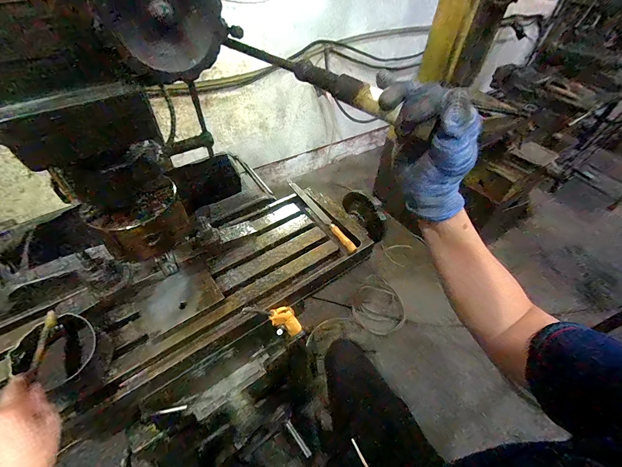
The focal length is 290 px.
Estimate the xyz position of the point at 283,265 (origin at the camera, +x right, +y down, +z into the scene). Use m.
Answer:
(-0.056, 0.065, 0.583)

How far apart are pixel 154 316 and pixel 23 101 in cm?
34.6

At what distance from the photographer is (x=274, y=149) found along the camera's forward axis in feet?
6.421

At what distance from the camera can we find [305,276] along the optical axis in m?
0.585

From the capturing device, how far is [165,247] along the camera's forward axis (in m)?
0.518

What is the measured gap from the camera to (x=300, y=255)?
60.4 centimetres

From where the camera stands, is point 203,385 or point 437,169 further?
point 203,385

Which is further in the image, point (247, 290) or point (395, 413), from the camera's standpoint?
point (395, 413)

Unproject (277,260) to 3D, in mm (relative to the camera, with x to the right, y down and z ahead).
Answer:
(-70, 56, 591)

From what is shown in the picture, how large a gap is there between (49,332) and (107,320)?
0.081 meters

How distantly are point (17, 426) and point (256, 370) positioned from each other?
37.4 cm

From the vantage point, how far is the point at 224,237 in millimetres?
569

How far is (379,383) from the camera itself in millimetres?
656

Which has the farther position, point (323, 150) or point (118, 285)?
point (323, 150)

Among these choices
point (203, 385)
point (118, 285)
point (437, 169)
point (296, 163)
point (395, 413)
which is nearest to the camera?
point (437, 169)

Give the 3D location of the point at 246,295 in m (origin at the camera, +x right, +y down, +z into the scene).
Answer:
(-0.119, 0.115, 0.528)

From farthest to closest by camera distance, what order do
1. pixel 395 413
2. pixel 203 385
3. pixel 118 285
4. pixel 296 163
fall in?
1. pixel 296 163
2. pixel 395 413
3. pixel 203 385
4. pixel 118 285

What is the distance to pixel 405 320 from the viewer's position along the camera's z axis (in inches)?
58.31

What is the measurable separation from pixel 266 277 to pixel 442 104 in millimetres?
437

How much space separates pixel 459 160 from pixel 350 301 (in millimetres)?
1384

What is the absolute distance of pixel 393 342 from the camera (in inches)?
57.32

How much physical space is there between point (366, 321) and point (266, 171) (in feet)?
3.905

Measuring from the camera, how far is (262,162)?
76.80 inches
